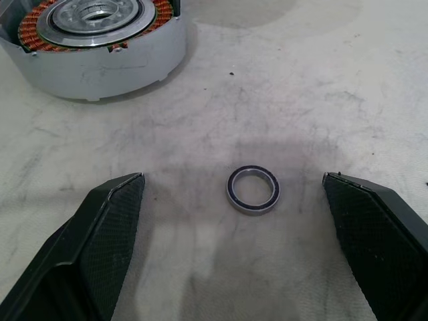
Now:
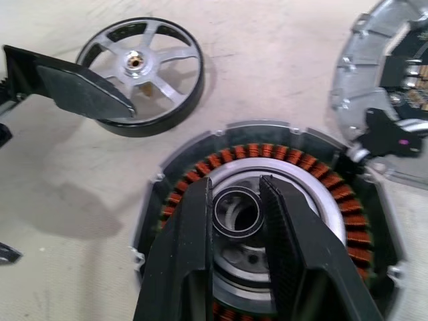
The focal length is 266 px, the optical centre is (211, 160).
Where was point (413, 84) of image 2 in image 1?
out of view
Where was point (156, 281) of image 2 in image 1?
on the gripper
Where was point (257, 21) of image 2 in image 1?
out of view
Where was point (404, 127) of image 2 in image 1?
out of view
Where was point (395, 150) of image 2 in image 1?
out of view
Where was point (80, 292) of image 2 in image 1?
out of view
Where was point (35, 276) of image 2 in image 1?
out of view
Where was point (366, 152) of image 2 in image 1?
out of view
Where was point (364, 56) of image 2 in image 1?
out of view
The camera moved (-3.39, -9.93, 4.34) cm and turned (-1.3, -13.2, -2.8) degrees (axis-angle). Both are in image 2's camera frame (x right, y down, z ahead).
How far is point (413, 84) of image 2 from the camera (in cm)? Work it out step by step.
Same point in image 1: out of view, so can't triangulate
Depth by eye ≈ 10.2 cm
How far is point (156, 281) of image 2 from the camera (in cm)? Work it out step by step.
Same point in image 1: it moves with the camera, so can't triangulate
Depth by eye ≈ 5.7 cm
